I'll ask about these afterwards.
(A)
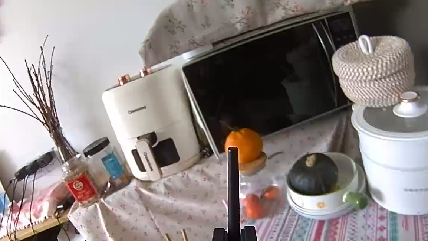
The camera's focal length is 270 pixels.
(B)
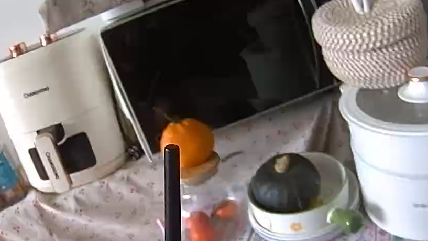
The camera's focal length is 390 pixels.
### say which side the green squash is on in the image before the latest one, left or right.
Right.

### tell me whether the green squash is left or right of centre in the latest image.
Right.

